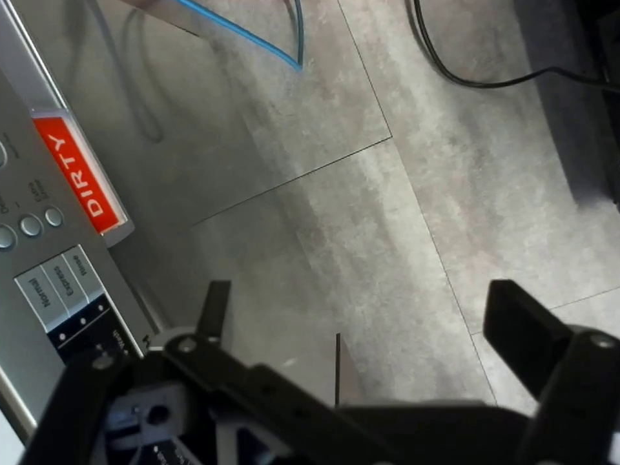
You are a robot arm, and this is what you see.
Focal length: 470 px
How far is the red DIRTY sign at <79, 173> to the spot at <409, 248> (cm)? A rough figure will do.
About 79 cm.
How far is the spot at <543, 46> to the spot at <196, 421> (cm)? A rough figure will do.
About 97 cm.
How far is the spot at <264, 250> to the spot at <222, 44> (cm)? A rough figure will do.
About 42 cm.
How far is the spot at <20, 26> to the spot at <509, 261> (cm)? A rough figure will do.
About 94 cm.
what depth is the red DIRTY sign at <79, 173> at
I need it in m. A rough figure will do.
The red DIRTY sign at <79, 173> sits about 0.28 m away.
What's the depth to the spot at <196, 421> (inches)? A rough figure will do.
About 5 in from the camera.
